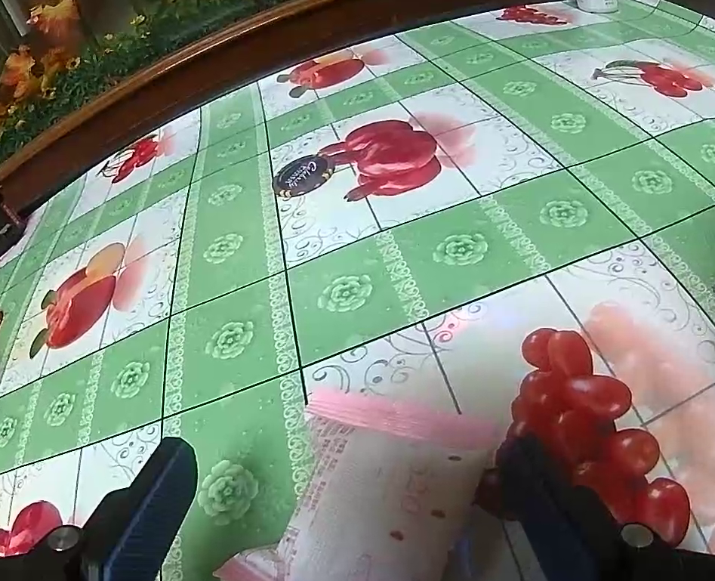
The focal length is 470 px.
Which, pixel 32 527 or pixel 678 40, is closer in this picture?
pixel 32 527

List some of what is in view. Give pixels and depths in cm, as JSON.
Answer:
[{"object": "small round dark wrapped sweet", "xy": [305, 174], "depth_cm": 25.8}, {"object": "green fruit-print tablecloth", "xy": [447, 251], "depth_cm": 18.3}]

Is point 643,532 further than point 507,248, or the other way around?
point 507,248

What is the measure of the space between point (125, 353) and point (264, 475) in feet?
0.352

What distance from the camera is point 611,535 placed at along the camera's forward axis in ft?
0.219

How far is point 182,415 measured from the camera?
16.5 cm

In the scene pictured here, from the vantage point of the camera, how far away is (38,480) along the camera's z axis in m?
0.161

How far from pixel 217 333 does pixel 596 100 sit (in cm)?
24.7

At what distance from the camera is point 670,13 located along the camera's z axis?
313 mm

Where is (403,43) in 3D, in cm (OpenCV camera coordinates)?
(4.3, -23.0, 38.9)

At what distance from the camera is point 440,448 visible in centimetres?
11.5

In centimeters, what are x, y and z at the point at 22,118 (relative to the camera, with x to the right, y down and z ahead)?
(-84.0, -44.8, 89.4)

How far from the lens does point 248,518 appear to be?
0.128 m

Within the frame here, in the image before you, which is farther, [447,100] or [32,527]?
[447,100]

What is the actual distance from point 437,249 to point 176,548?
148 millimetres

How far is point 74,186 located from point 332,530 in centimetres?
46.6

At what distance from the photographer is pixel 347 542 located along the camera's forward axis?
3.80 inches

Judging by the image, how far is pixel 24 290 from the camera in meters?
0.297
